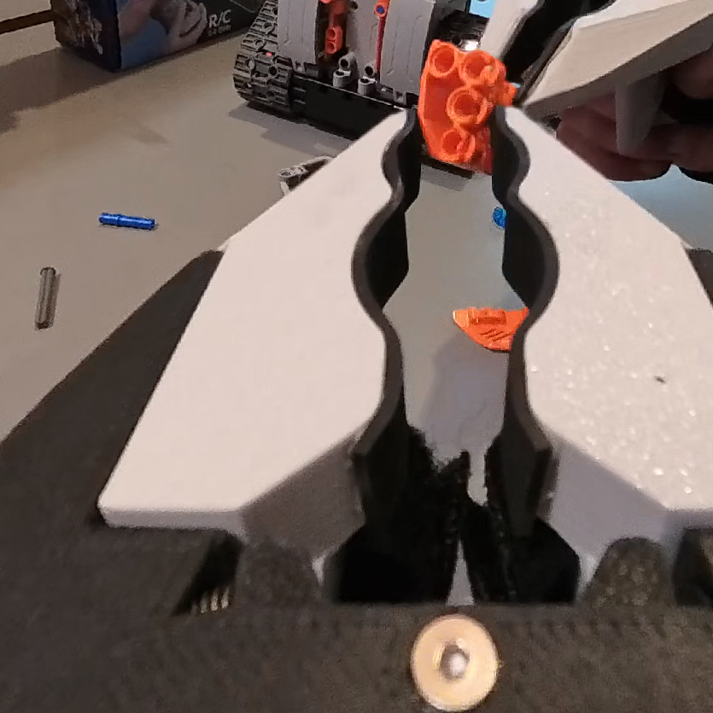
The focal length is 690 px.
- What distance is the point at x=458, y=1 from the camera at in inches? Return JSON.
- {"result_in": 13.9}
- What distance is the point at x=622, y=222 from the camera at in inches? Return JSON.
- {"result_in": 3.7}
- What distance is the point at x=186, y=451 from the camera at in inches? Return JSON.
- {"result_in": 3.0}
- What distance is the point at x=647, y=510 from the camera at in inches? Return JSON.
- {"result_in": 2.6}
- What distance is the point at x=336, y=38 from the camera at in inches? Return JSON.
- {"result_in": 14.4}
- What distance is the point at x=355, y=400 from the camera at in inches? Return JSON.
- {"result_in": 3.0}
- How distant is the point at x=458, y=1 from the point at x=647, y=510 in inches? Return JSON.
- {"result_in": 14.2}
